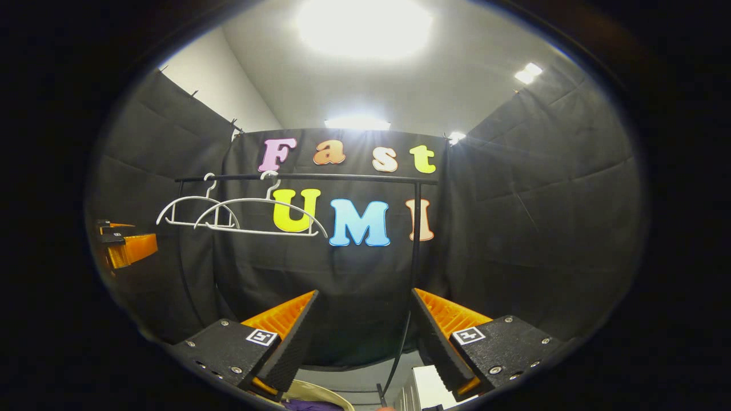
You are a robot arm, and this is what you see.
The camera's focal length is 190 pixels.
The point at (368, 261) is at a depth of ninety-six centimetres.
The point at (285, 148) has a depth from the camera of one hundred nineteen centimetres.
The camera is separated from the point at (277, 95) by one hundred ninety-three centimetres.
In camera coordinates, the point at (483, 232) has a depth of seventy-eight centimetres.
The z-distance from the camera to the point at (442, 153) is one hundred twenty-six centimetres.
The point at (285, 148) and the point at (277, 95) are one hundred seventy-four centimetres apart.
